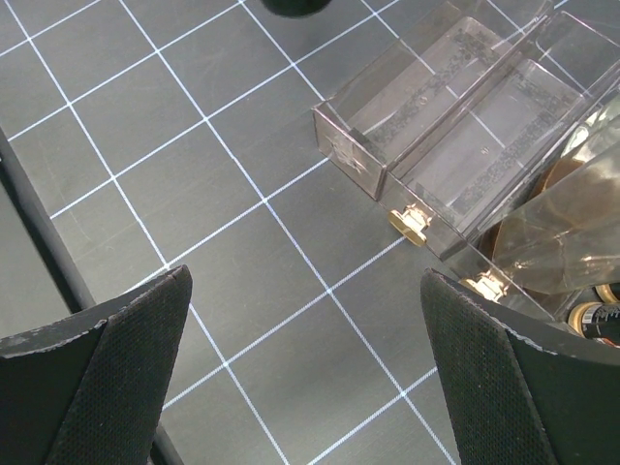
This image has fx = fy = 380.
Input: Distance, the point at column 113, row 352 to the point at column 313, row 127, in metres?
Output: 0.319 meters
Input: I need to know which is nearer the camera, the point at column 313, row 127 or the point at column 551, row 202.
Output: the point at column 551, row 202
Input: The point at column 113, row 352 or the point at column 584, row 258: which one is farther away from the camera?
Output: the point at column 584, row 258
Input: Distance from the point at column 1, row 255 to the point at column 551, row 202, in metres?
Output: 0.457 meters
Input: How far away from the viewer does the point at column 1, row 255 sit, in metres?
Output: 0.354 meters
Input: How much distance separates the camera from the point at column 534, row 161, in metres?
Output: 0.357 meters
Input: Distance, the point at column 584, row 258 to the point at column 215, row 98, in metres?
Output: 0.346 meters
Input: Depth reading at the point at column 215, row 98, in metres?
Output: 0.391 meters
